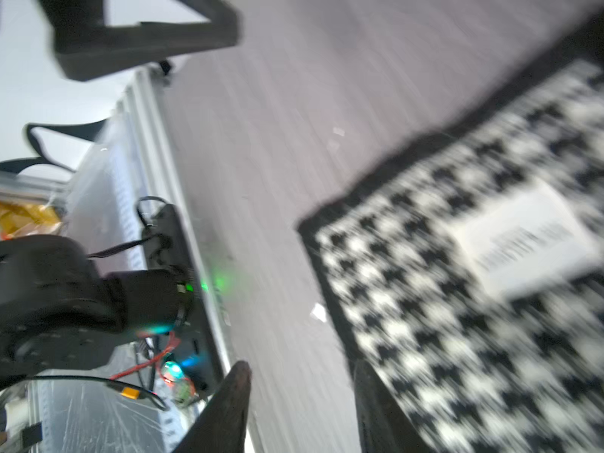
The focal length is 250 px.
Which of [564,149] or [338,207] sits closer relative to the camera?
[564,149]

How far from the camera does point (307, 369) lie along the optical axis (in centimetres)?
20.2

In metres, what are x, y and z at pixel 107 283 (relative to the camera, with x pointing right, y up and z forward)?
(-0.165, -0.045, 0.223)

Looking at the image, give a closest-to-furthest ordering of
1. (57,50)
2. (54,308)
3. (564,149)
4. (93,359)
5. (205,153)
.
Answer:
(57,50) → (564,149) → (54,308) → (93,359) → (205,153)

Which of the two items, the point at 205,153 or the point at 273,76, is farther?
the point at 205,153

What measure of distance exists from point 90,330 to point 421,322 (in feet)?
0.749

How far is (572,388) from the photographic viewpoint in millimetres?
118

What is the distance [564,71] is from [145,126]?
1.464 feet

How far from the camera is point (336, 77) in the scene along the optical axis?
0.667 feet

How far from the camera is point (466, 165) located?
5.83 inches

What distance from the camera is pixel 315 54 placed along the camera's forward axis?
0.216 metres

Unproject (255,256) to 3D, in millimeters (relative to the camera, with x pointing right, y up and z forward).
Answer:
(-43, -26, 241)

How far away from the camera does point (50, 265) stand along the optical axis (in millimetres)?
183

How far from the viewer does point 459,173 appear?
0.491 ft

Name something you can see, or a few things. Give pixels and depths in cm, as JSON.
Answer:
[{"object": "white label", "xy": [522, 239], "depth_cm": 13.1}]

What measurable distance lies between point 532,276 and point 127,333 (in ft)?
0.939

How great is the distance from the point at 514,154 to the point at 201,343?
28.3 cm

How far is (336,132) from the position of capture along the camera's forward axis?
201 mm
